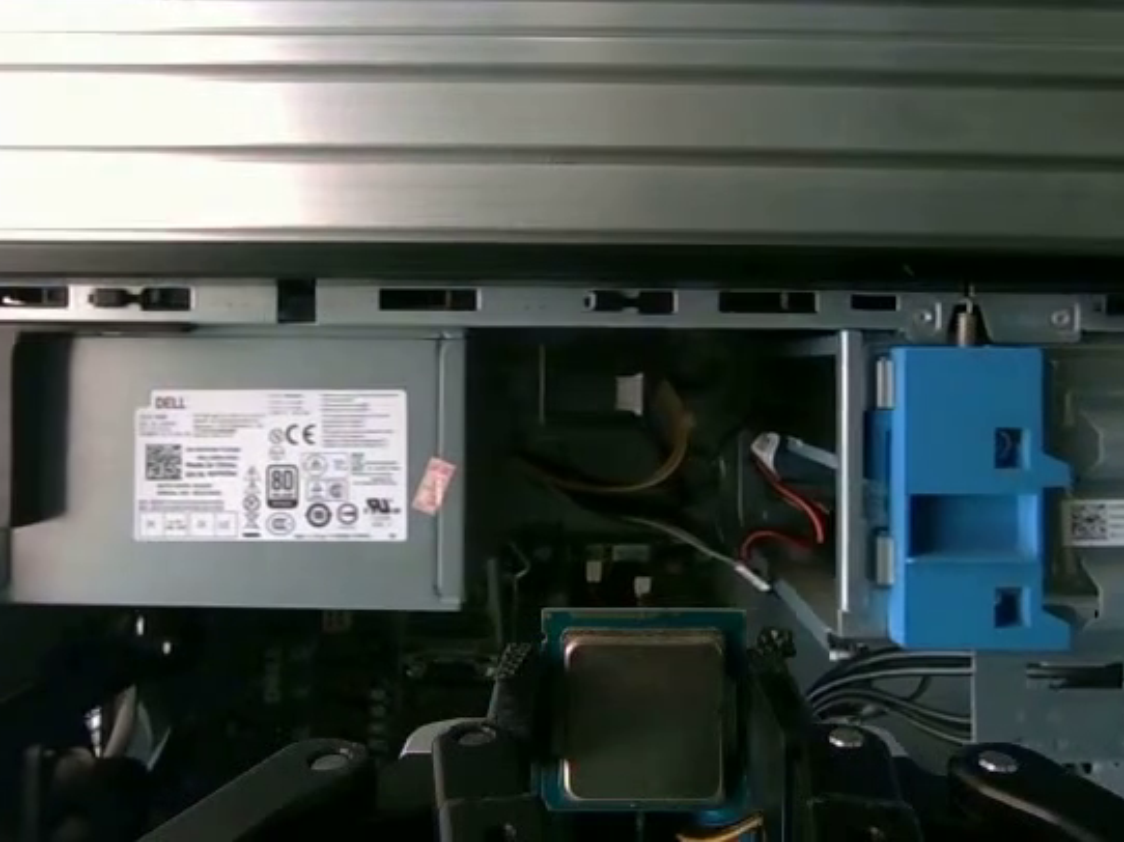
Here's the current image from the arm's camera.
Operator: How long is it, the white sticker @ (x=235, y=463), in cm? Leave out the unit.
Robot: 7.7
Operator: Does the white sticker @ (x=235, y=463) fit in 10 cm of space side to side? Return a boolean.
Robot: True
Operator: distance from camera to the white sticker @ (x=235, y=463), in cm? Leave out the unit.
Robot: 23.2
